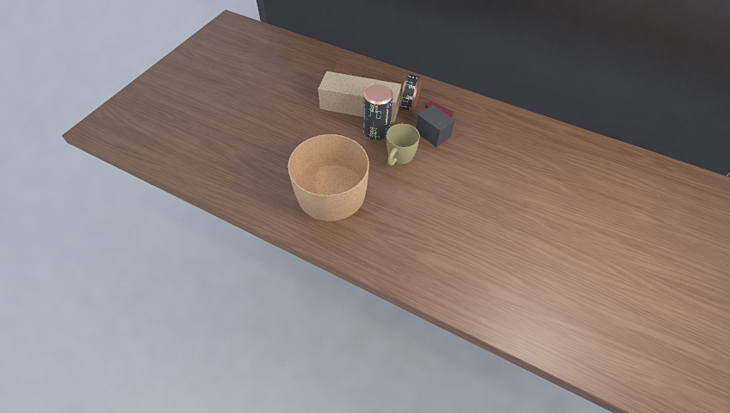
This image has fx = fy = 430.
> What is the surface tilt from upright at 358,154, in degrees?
2
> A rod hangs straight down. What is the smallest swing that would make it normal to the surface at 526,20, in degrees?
90
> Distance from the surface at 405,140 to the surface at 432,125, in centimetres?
7.5
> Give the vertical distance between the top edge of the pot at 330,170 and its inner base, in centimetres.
9.3
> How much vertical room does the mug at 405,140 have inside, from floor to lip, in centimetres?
6.1
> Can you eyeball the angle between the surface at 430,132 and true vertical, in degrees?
0
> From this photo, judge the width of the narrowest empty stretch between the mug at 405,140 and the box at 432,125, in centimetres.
4.2
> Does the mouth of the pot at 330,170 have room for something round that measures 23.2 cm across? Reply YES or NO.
NO.
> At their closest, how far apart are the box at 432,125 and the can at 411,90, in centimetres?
4.2
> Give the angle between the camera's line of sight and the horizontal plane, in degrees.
55
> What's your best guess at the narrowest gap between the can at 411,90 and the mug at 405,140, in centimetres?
9.3
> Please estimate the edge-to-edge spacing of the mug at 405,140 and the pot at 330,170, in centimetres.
6.0
